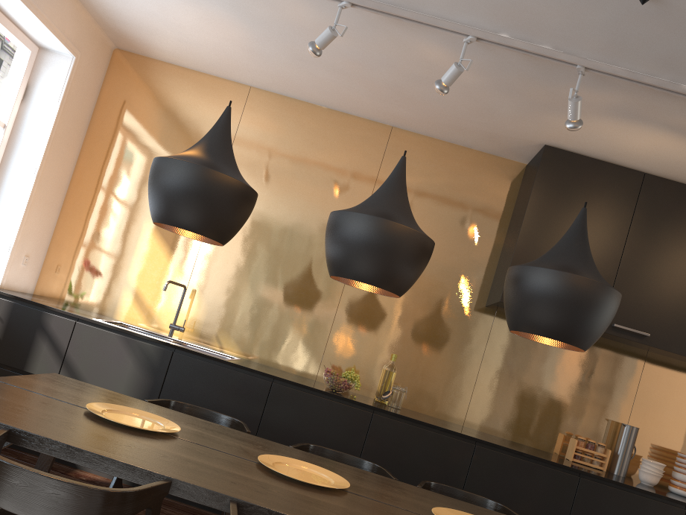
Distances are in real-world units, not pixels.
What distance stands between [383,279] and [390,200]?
30 centimetres

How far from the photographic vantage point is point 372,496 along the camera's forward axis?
237cm

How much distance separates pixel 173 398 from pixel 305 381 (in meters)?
0.85

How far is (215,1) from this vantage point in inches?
147

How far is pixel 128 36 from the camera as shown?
15.3 feet

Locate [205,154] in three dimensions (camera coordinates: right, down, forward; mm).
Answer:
(-503, -373, 2433)

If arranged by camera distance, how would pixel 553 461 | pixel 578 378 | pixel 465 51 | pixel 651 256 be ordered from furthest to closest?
pixel 578 378
pixel 651 256
pixel 553 461
pixel 465 51

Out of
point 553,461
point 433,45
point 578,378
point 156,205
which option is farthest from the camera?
point 578,378

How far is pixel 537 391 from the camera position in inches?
178

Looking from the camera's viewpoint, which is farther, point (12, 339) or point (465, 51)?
point (12, 339)

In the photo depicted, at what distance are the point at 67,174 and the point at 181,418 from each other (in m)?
2.69

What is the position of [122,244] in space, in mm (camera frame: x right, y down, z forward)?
(-1591, -90, 4752)

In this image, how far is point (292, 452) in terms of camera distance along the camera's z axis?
276cm

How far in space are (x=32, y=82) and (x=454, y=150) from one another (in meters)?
2.90

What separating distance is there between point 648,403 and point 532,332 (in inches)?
107

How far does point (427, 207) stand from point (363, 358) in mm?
1159

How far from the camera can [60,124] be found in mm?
4505

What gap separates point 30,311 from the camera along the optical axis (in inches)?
157

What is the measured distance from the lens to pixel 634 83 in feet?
10.5

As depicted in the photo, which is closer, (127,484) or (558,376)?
(127,484)

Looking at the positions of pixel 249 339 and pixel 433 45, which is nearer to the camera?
pixel 433 45

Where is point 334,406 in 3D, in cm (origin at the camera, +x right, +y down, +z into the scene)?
(-5, 88, 386)

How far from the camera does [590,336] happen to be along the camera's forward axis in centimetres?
229
